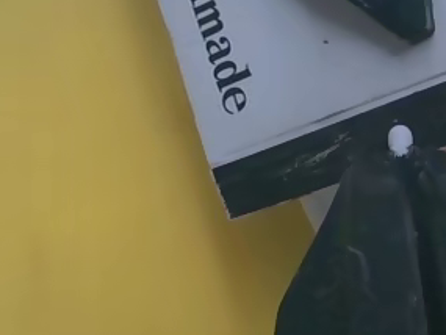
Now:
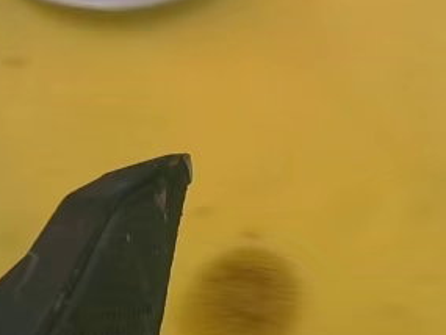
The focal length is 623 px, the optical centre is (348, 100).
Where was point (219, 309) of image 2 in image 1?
out of view
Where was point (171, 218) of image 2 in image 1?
on the gripper
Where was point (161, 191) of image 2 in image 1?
on the gripper
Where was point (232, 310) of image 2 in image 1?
out of view
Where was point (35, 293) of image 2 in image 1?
on the gripper
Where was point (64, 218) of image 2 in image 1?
on the gripper
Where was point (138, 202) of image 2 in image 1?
on the gripper
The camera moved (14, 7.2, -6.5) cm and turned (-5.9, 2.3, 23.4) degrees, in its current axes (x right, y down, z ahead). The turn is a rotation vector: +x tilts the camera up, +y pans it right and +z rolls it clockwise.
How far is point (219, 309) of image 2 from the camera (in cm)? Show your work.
In image 1: out of view, so can't triangulate
Depth ≈ 21.1 cm
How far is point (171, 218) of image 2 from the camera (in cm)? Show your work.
In image 1: it moves with the camera, so can't triangulate
Depth ≈ 9.7 cm
